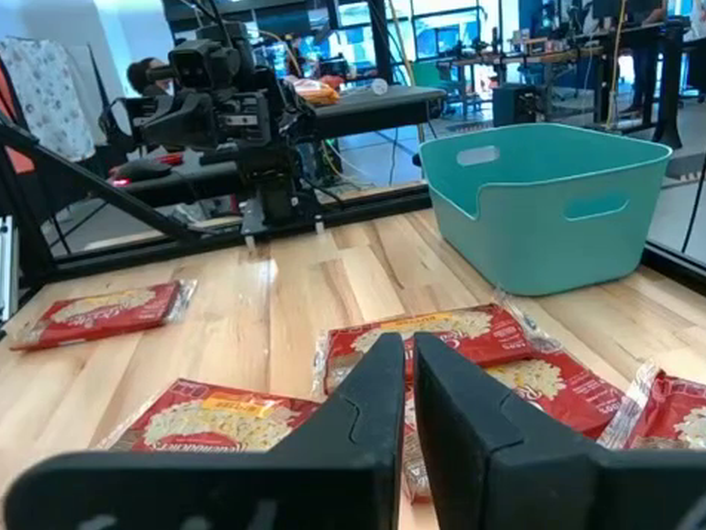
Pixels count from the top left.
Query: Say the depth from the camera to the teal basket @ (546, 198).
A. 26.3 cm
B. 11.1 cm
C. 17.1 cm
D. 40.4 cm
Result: D. 40.4 cm
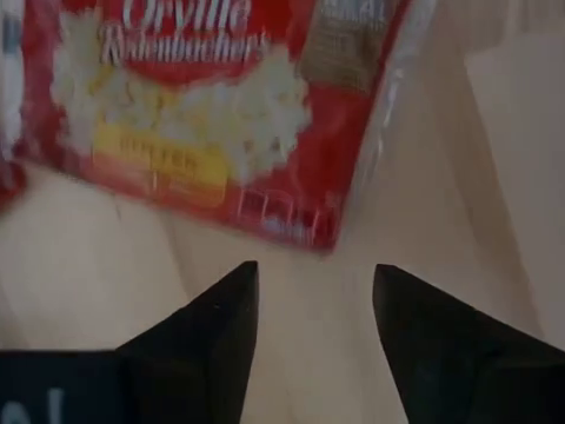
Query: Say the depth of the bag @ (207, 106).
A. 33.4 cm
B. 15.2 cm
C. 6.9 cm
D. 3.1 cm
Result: B. 15.2 cm
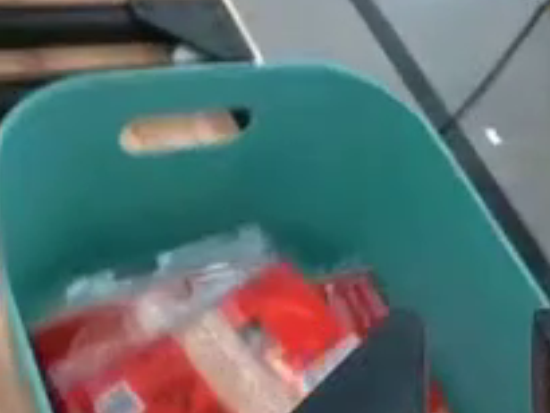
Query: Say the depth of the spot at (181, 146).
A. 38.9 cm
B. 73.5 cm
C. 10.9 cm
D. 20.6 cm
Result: A. 38.9 cm
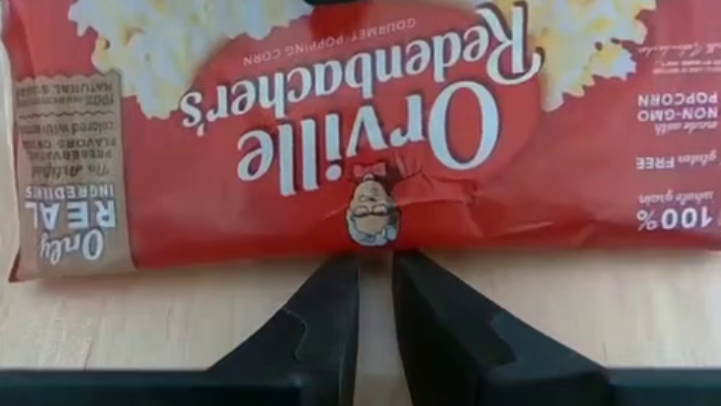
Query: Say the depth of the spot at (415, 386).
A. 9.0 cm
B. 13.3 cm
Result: A. 9.0 cm
